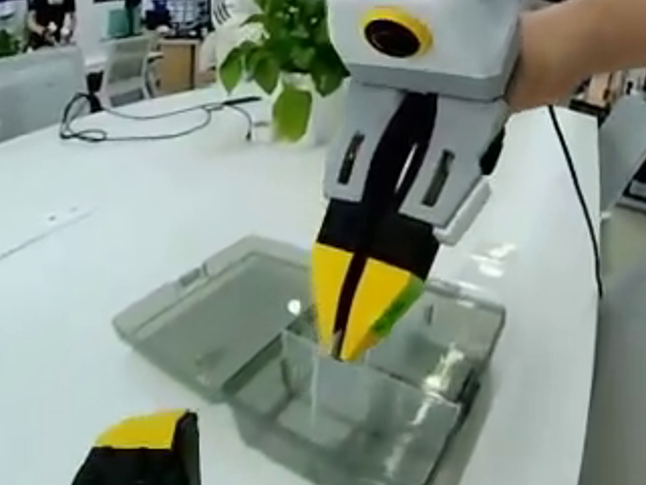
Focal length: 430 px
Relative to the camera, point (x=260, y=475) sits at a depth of 21 centimeters.
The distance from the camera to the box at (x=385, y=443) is 23 centimeters.
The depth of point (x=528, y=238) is 46 centimeters.
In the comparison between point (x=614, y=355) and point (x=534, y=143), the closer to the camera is point (x=614, y=355).
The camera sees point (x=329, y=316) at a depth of 18 centimeters.
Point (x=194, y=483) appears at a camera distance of 9 centimeters.
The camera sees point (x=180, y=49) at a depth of 421 centimeters.
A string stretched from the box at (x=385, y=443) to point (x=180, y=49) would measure 486 centimeters.
